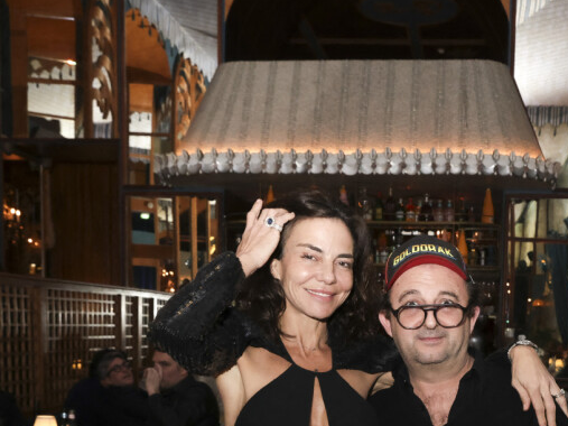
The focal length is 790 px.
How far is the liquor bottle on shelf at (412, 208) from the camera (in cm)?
757.8
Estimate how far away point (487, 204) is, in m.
7.609
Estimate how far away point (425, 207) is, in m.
7.633
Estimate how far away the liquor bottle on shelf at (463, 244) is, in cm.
751.6
